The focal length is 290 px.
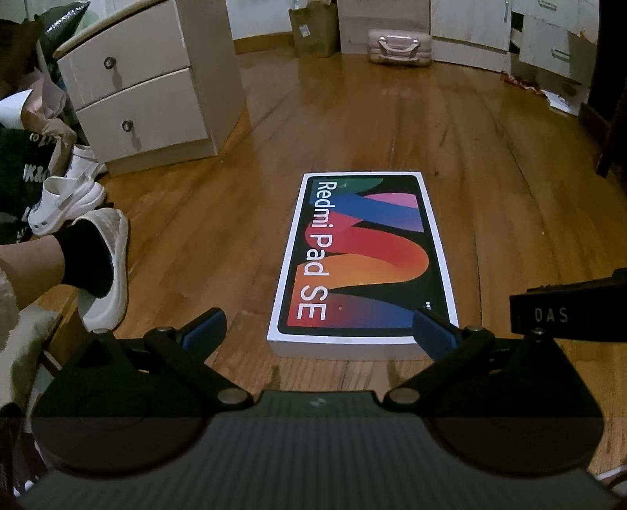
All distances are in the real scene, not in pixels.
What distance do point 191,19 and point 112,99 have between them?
0.234 meters

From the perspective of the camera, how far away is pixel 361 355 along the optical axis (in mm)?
268

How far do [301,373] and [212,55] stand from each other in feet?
2.025

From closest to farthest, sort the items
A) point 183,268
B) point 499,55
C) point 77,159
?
point 183,268
point 77,159
point 499,55

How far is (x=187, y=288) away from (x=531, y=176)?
65.7cm

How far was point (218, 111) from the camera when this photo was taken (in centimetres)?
56.5

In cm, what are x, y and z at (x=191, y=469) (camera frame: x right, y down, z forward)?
(-2.4, 4.0, 4.1)

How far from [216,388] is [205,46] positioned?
0.634 m

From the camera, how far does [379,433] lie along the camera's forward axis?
52 millimetres

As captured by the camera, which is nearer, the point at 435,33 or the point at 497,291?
the point at 497,291

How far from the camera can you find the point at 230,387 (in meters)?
0.068

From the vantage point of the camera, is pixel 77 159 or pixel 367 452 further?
pixel 77 159

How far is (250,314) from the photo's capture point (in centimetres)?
31.9

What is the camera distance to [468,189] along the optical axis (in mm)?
456

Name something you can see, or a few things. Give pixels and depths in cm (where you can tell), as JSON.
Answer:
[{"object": "flat white tablet box", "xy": [365, 259]}, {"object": "wooden floor", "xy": [490, 188], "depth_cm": 45.5}, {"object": "white two-drawer cabinet", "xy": [149, 86], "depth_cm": 43.4}, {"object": "pink case", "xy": [398, 47], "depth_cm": 106.7}, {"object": "white slipper", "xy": [119, 277], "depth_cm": 34.2}]

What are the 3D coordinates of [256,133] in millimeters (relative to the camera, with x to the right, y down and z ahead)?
(-147, -283, 643)

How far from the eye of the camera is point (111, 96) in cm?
43.3

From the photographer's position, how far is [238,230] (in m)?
0.418
